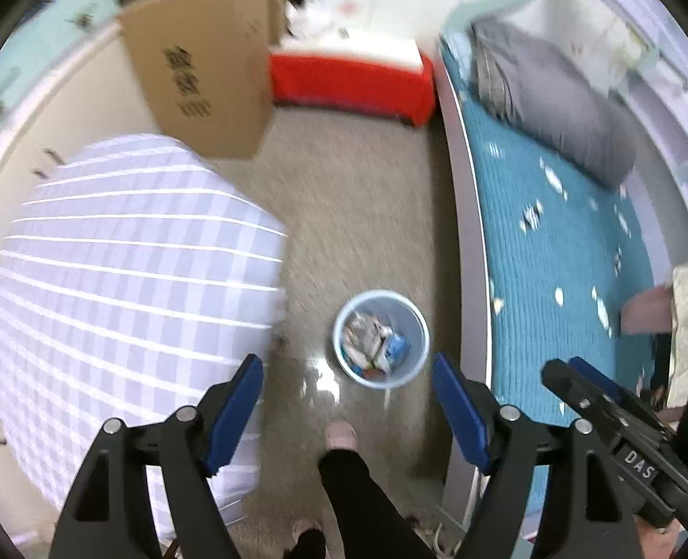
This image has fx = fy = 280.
Operator: Could you tell me how far apart the checked cloth seen at 126,299 and the pale blue wastebasket seen at 382,338 really are?
[A] 77 mm
[B] 164 mm
[C] 347 mm
[D] 735 mm
Robot: [D]
Operator: which of the speckled floor seen at 358,217 and the surface at 380,309 does the camera see from farther away
[A] the speckled floor seen at 358,217
[B] the surface at 380,309
Robot: [A]
Operator: i need the depth for the teal bed seen at 567,254
[A] 1249 mm
[B] 668 mm
Robot: [B]
Operator: Say how far the speckled floor seen at 358,217 is from the surface at 367,369.
[A] 597 mm
[B] 2033 mm
[C] 3749 mm
[D] 1102 mm
Robot: [A]
Operator: Given the checked cloth seen at 126,299 and the pale blue wastebasket seen at 382,338, return the one farther from the camera.
[A] the checked cloth
[B] the pale blue wastebasket
Robot: [B]
